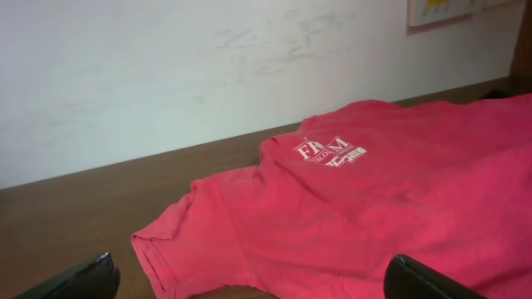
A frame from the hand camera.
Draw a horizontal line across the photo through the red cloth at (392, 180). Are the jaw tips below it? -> Yes.
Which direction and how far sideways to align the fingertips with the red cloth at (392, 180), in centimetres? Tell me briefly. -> Should be 18.3 centimetres to the right.
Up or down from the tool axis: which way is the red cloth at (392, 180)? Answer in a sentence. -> Go down.
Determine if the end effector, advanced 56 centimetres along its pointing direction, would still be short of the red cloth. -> no
